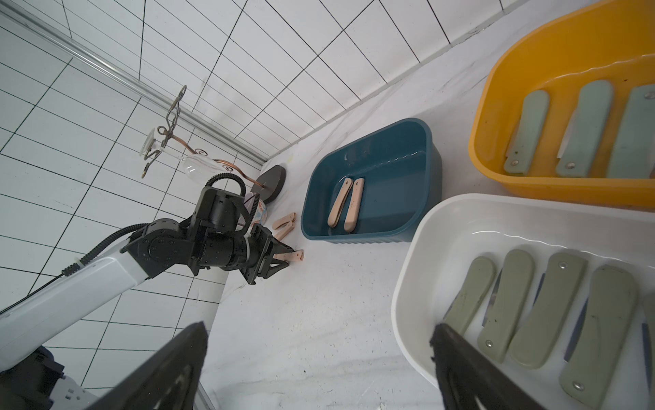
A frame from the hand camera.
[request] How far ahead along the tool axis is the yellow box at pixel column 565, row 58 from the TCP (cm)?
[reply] 21.7 centimetres
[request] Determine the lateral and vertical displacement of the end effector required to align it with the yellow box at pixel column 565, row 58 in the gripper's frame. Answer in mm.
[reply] 256 millimetres to the right and 108 millimetres up
